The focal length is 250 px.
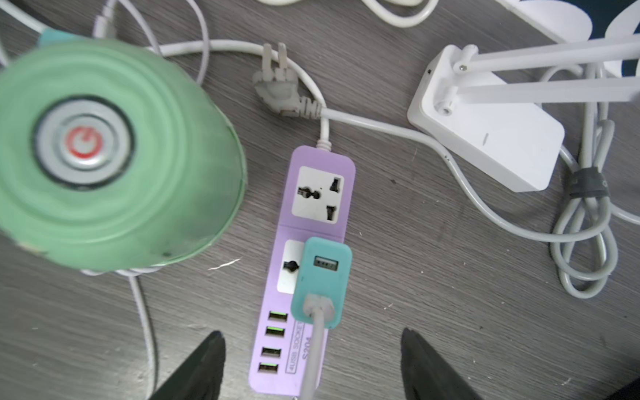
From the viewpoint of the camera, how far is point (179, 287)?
0.18 m

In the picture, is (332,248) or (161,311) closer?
(332,248)

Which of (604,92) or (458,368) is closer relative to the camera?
(604,92)

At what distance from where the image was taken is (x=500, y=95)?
0.589 feet

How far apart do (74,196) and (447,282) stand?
25.0cm

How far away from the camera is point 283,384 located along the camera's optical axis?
15.9 cm

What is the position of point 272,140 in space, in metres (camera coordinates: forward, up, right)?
(0.202, 0.045, -0.039)

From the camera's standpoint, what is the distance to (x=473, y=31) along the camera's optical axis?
248 mm

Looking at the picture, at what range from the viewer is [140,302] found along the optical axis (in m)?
0.18

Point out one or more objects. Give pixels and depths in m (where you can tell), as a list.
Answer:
- teal adapter (323, 281)
- flat purple power strip (323, 157): 0.172 m

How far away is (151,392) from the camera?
174mm

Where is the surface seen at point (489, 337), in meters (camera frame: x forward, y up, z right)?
(0.226, -0.117, 0.155)

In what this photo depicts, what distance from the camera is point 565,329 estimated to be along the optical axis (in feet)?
0.79

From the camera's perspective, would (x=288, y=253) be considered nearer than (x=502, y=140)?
Yes

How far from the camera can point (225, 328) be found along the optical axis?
0.609 feet

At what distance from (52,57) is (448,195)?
256mm

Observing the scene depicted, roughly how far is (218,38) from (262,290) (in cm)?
19.2
